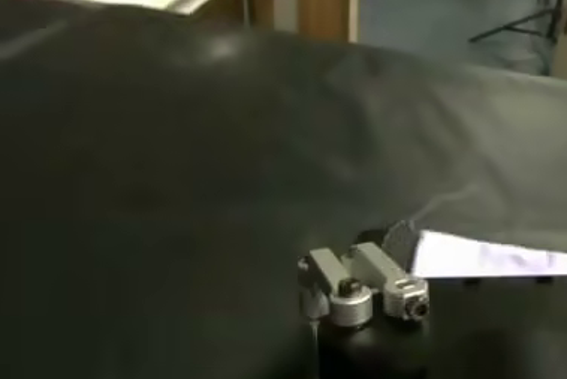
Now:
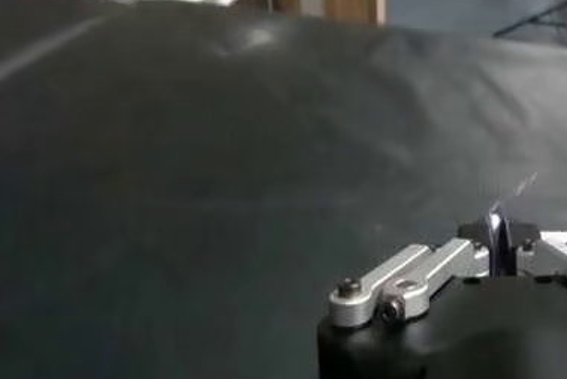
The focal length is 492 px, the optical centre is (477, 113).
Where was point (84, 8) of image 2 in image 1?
[46, 12]
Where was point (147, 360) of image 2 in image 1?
[85, 363]
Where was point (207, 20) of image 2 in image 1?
[169, 30]
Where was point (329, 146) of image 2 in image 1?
[279, 162]
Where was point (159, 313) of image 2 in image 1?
[100, 320]
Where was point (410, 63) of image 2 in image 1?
[365, 82]
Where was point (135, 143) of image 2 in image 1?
[89, 153]
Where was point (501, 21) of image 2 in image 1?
[478, 27]
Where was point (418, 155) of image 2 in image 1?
[362, 173]
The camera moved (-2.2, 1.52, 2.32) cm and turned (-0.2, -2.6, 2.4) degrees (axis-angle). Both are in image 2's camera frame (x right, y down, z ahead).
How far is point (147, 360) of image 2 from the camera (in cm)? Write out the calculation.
Same point in image 1: (85, 363)
Lens distortion: small
Without the rotation = (85, 363) rotated by (0.2, 2.6, -2.4) degrees = (131, 368)
Disparity in x = 131 - 147 = -16 px
Pixels from centre = 131 - 477 = -346 px
Depth = (focal length * move right - pixels from centre * move ahead) / disparity = (492 * (-2.2) - (-346) * 2.32) / (-16) = (-1082.4 - (-802.72)) / (-16) = -279.68 / (-16) = 17.5 cm
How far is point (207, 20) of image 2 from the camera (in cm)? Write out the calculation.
Same point in image 1: (169, 30)
Lens distortion: small
Without the rotation = (169, 30) rotated by (0.2, 2.6, -2.4) degrees = (196, 43)
Disparity in y = 43 - 20 = 23 px
Pixels from centre = 43 - 113 = -70 px
Depth = (focal length * move down - pixels from centre * move ahead) / disparity = (492 * 1.52 - (-70) * 2.32) / 23 = (747.84 - (-162.4)) / 23 = 910.24 / 23 = 39.6 cm
